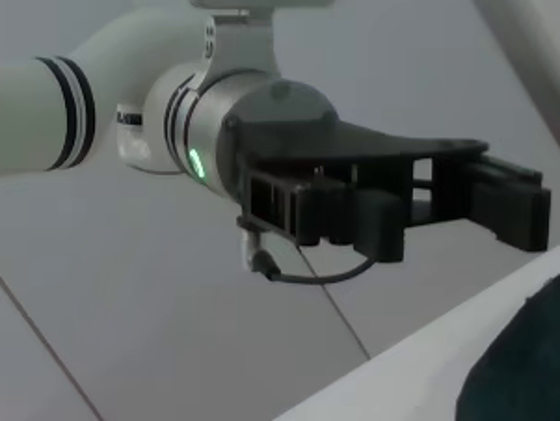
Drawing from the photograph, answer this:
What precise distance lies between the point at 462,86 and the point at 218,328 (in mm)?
445

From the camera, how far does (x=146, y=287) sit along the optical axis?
1.470 m

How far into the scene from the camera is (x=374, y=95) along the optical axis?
1.427m

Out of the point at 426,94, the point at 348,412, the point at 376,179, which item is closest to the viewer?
the point at 376,179

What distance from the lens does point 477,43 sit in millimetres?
1416

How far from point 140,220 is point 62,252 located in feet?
0.360

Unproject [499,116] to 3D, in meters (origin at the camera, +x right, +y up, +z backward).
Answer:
(0.274, 0.118, -1.444)

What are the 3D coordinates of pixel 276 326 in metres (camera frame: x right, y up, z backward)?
(-0.005, -0.156, -1.510)

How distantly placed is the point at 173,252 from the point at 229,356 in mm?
171

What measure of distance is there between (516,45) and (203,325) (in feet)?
1.752

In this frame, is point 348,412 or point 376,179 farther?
point 348,412

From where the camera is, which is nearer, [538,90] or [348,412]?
[348,412]

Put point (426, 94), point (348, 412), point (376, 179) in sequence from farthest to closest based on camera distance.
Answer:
point (426, 94) → point (348, 412) → point (376, 179)

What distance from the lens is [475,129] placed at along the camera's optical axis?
1.447 metres

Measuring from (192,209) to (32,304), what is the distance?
0.245 meters

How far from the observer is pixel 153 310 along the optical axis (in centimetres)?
148.2

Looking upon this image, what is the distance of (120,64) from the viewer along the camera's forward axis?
0.634 metres

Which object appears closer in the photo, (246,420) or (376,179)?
(376,179)

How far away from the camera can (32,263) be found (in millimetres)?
1436

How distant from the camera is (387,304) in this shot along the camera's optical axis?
1.512 m

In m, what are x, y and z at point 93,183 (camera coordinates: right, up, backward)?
(-0.236, 0.034, -1.416)

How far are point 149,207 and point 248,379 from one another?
282mm

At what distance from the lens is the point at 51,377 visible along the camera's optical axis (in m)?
1.490
